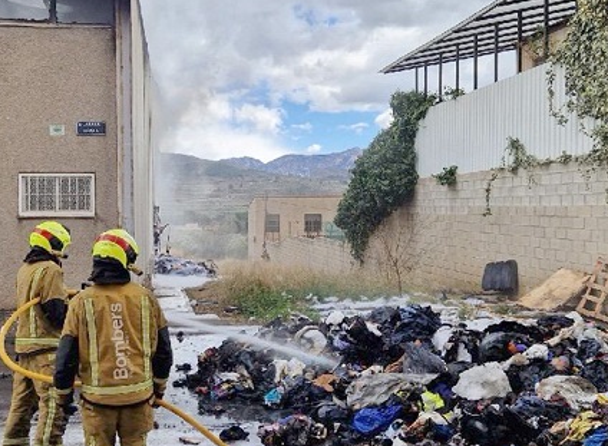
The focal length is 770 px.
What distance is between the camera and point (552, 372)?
22.6 feet

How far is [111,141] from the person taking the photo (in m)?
13.6

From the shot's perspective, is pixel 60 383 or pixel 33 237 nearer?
pixel 60 383

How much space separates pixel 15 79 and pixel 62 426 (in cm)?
968

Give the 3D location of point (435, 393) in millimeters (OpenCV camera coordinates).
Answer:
(1102, 1447, 6615)

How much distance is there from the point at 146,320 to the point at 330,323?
5415mm

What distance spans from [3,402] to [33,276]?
9.47ft

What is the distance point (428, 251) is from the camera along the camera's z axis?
65.9ft

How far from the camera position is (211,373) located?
27.4 ft

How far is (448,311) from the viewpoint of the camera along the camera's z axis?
12.3m

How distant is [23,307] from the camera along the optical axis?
5.20 meters

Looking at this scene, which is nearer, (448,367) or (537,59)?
(448,367)

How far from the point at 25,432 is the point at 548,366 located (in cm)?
445

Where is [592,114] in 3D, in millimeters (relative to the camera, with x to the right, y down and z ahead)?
(4790, -1810, 13251)

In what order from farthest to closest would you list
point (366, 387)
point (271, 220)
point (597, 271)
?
1. point (271, 220)
2. point (597, 271)
3. point (366, 387)

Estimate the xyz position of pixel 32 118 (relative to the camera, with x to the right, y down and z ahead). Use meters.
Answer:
(-4.78, -1.84, 13.35)

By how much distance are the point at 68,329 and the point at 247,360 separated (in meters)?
4.22

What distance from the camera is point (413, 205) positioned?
2126 cm

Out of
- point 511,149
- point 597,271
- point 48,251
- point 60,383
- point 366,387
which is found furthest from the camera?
point 511,149

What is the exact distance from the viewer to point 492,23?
17.9 m

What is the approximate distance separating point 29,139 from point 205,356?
21.9 feet

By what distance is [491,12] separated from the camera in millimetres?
16486

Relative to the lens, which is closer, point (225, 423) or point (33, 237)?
point (33, 237)
